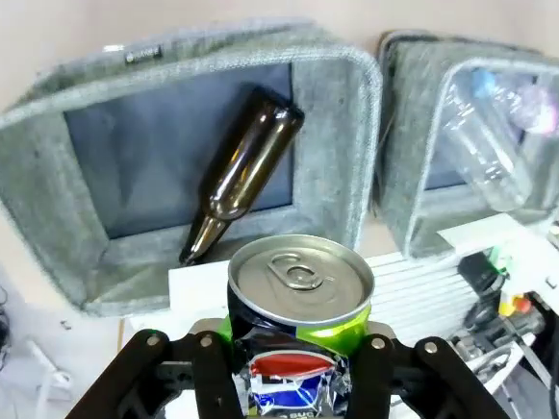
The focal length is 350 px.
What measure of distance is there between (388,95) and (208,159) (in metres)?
0.187

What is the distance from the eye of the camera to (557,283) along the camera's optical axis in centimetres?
61.5

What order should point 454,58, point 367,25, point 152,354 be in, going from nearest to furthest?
point 152,354, point 454,58, point 367,25

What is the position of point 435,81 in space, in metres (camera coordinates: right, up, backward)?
(0.121, 0.100, -0.240)

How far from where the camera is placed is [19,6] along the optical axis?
21.2 centimetres

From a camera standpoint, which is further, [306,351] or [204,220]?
[204,220]

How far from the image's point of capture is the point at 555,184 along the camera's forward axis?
38.3 cm

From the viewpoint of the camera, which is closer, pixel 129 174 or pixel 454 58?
pixel 454 58

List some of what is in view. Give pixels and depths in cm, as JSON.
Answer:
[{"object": "blue can", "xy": [301, 280], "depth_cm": 11.6}]

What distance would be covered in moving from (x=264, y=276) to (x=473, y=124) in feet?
1.149

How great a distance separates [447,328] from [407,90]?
853mm

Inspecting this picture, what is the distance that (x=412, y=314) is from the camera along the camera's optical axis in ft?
2.672

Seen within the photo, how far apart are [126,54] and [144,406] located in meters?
0.280

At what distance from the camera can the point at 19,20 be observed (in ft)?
0.719

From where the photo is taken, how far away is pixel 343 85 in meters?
0.268

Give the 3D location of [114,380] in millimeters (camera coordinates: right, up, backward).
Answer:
(-49, -51, -87)

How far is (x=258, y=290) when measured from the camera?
0.367 feet

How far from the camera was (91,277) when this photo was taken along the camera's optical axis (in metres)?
0.337
